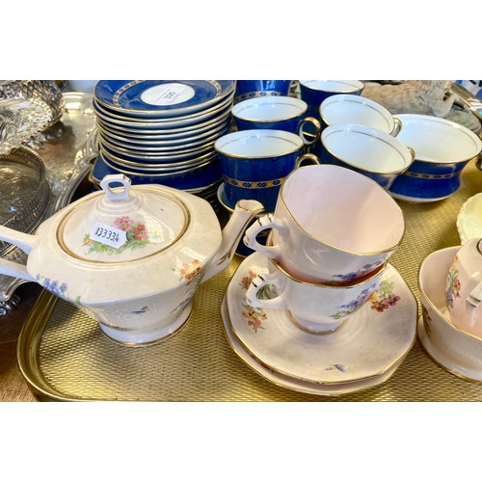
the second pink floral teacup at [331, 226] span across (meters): 0.10
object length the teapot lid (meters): 0.10
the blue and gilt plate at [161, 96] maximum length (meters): 0.14
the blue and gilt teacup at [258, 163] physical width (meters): 0.08
